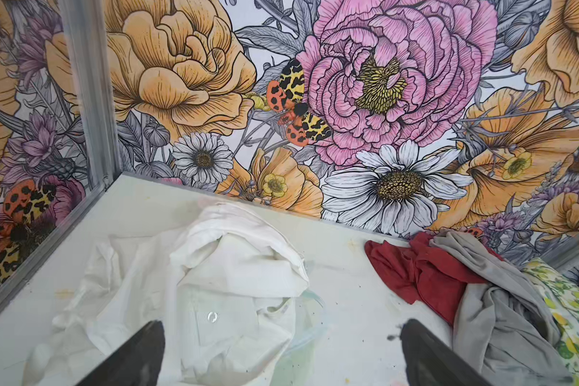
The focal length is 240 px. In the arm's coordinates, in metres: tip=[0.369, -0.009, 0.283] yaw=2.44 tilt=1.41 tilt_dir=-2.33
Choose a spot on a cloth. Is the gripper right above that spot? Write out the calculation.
Cloth: at (231, 289)
Spot straight below the gripper: below the picture
Gap right in the picture ≈ -0.012 m
Gap up in the picture ≈ 0.121 m
Picture right, in the arm's axes = (cos(yaw), sin(yaw)) = (cos(2.44), sin(2.44)) = (-0.764, 0.645)
Picture up, in the arm's axes = (-sin(yaw), cos(yaw)) = (-0.645, -0.764)
Move = gap right × picture right + gap up × picture up = -0.012 × (-0.764, 0.645) + 0.121 × (-0.645, -0.764) = (-0.069, -0.100) m
Goal = tip + move = (0.369, -0.009) + (-0.069, -0.100) = (0.300, -0.109) m
Distance to move = √((-0.069)² + (-0.100)²) = 0.121 m
Lined up (within 0.02 m)? 0.121 ≥ 0.02, so no
